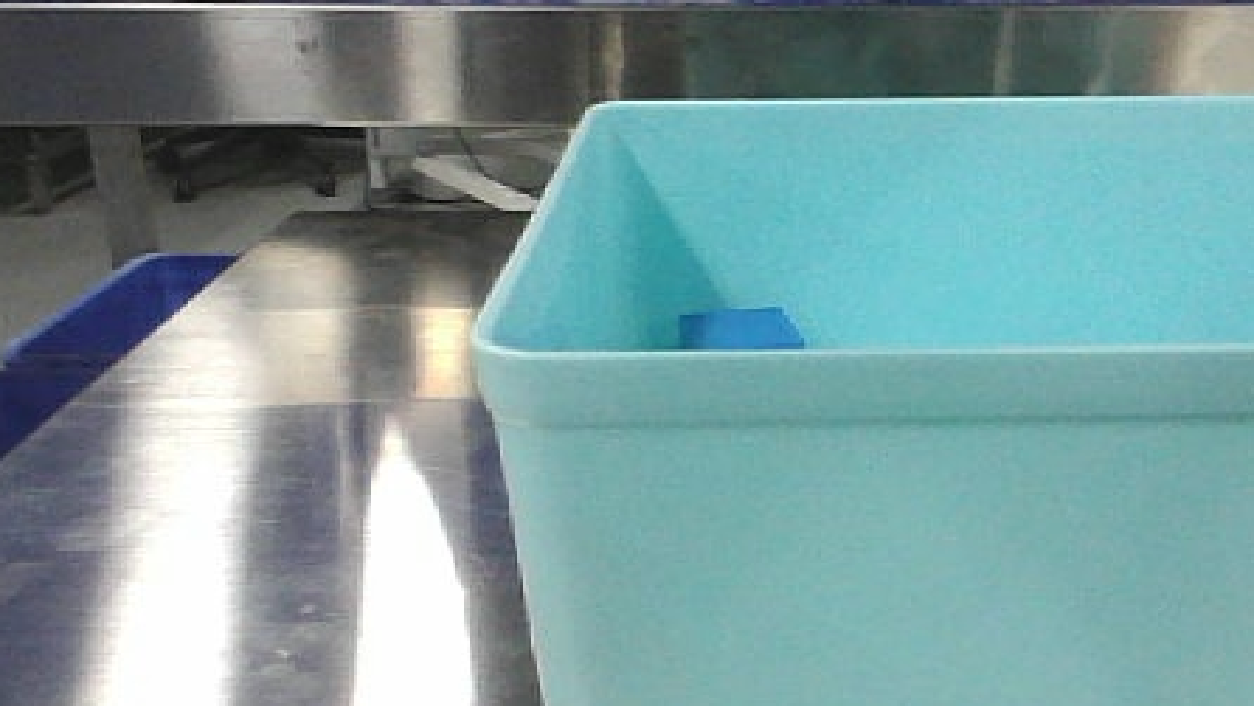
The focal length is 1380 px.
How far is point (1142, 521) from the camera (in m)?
0.27
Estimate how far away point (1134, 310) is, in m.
0.48
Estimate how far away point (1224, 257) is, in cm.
47.9
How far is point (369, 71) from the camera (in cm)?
68.3
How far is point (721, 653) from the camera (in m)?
0.28
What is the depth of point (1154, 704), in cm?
28.3
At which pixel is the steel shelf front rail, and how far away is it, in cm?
(254, 63), 68.6 cm
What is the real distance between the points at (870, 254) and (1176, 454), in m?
0.23
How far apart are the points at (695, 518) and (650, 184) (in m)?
0.23
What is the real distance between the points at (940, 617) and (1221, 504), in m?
0.06
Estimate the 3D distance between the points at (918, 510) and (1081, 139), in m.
0.24
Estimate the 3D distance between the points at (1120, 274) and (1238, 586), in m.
0.23
